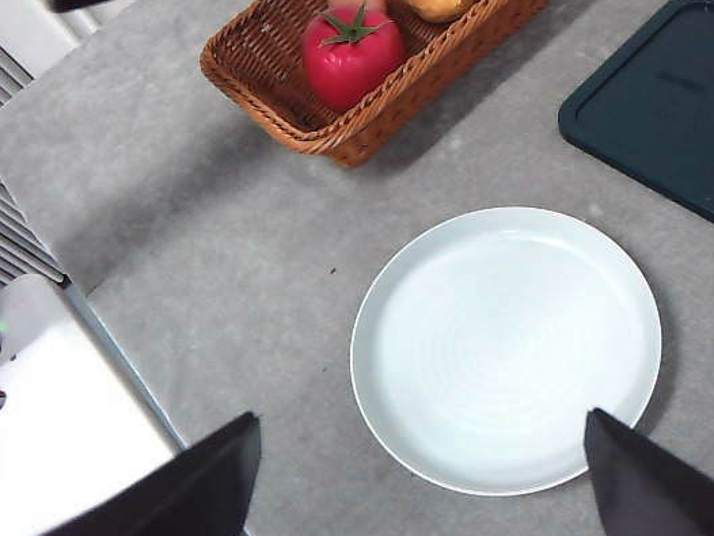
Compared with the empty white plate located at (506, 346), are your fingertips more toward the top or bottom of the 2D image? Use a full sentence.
The fingertips are nearer the bottom of the 2D image than the empty white plate located at (506, 346).
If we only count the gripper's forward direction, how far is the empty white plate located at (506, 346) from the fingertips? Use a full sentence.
For the fingertips to be even with the empty white plate located at (506, 346), the arm must advance 23 centimetres.
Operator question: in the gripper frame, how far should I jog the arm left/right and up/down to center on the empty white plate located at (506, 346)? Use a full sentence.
The in-plane displacement from the gripper axis to the empty white plate located at (506, 346) amounts to 5 centimetres to the right and 10 centimetres down.
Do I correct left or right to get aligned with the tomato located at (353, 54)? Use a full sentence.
To bring the tool in line with the tomato located at (353, 54), nudge it left.
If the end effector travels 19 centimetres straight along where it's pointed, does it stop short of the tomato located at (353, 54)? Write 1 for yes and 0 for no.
1
